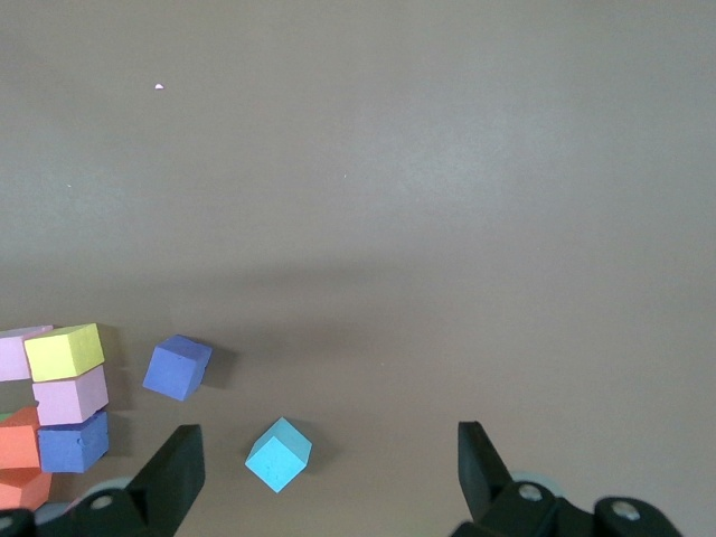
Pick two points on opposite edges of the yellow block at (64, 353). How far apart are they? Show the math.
Physical size ≈ 6.6 cm
Edges: (59, 329), (70, 377)
Apparent size = √((70 − 59)² + (377 − 329)²) = 49 px
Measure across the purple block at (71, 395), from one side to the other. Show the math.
Physical size ≈ 6.1 cm
Edges: (67, 379), (78, 422)
Apparent size = √((78 − 67)² + (422 − 379)²) = 44 px
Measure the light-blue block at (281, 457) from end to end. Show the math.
Physical size ≈ 7.2 cm
Edges: (261, 436), (298, 474)
Apparent size = √((298 − 261)² + (474 − 436)²) = 53 px
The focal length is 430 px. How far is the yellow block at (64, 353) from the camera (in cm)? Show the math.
Depth = focal length × physical size ÷ apparent size = 430 × 6.6 ÷ 49 = 57.9 cm
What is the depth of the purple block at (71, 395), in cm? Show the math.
Depth = focal length × physical size ÷ apparent size = 430 × 6.1 ÷ 44 = 59.6 cm
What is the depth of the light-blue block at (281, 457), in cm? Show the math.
Depth = focal length × physical size ÷ apparent size = 430 × 7.2 ÷ 53 = 58.4 cm
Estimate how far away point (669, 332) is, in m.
0.591
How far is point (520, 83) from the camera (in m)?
0.554
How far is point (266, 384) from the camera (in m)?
0.625
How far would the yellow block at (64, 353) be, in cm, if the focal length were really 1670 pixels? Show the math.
Depth = focal length × physical size ÷ apparent size = 1670 × 6.6 ÷ 49 = 224.9 cm
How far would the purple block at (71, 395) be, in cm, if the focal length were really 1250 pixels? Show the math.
Depth = focal length × physical size ÷ apparent size = 1250 × 6.1 ÷ 44 = 173.3 cm
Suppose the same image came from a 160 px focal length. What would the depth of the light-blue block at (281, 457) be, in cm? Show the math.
Depth = focal length × physical size ÷ apparent size = 160 × 7.2 ÷ 53 = 21.7 cm
